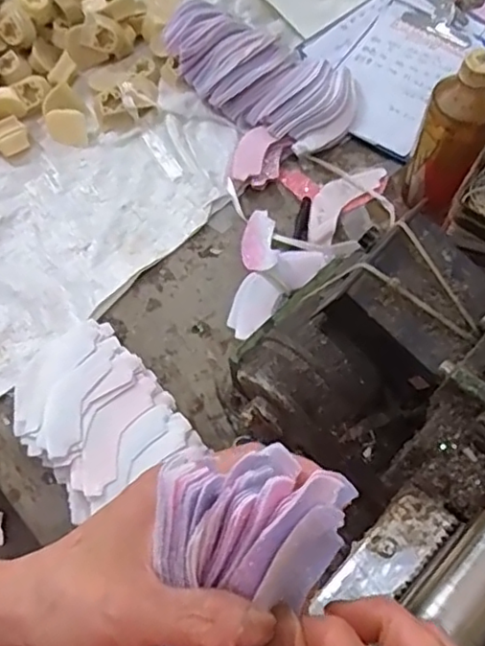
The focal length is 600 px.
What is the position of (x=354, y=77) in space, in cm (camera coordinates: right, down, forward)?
(13.8, -30.4, 73.5)

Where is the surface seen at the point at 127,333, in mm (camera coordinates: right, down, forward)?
(-117, 10, 617)

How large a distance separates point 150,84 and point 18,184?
21.0 cm

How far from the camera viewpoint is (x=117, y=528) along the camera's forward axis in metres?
0.230

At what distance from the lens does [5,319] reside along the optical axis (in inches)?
24.67

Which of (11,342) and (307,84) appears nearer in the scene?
(11,342)

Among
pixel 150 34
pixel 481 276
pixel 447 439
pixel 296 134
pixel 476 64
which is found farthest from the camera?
pixel 150 34

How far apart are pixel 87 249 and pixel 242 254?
169mm

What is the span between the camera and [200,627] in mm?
206

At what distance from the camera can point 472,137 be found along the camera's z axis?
0.562 m

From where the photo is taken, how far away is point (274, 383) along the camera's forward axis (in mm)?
419

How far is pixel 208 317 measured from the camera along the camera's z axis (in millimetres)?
624

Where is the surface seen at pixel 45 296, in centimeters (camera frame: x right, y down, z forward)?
(-20.5, -2.8, 63.3)

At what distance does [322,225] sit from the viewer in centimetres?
65.7

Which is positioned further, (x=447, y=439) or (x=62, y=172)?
(x=62, y=172)

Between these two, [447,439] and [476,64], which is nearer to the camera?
[447,439]

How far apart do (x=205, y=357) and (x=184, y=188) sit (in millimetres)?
213

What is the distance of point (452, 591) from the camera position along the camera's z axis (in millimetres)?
278

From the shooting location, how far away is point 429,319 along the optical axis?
38.5cm

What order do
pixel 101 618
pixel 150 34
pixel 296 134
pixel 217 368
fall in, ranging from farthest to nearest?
pixel 150 34, pixel 296 134, pixel 217 368, pixel 101 618

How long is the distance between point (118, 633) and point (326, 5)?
83.8 cm

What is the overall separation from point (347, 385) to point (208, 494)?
230 mm

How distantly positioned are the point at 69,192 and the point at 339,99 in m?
0.330
